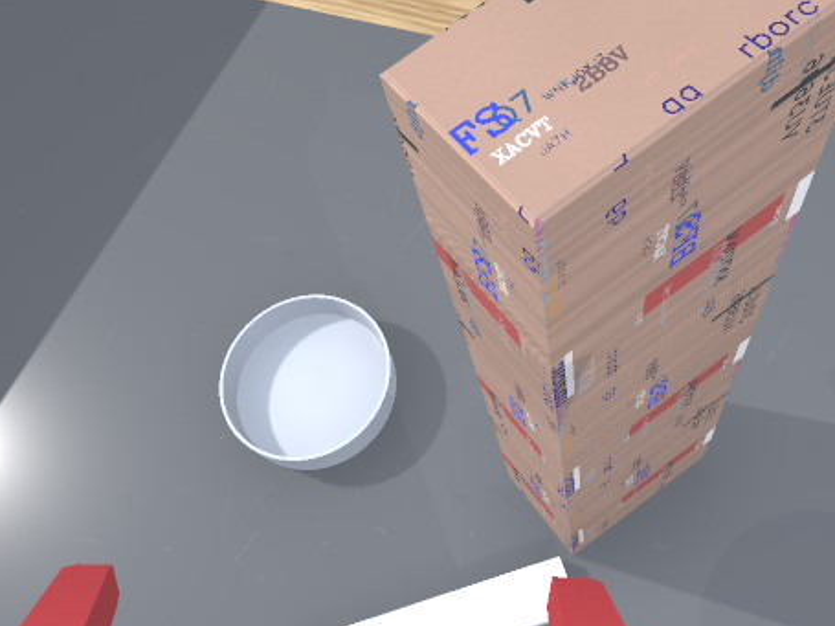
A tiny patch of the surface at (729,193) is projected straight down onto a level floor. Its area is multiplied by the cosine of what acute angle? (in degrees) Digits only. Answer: 90
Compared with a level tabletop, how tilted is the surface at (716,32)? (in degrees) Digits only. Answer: 0
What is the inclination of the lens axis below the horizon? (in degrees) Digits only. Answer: 61
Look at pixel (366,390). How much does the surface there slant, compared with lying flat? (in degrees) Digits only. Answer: 0
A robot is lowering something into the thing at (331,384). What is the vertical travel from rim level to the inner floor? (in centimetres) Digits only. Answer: 1.4
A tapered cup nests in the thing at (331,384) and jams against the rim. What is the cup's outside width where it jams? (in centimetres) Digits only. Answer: 7.1
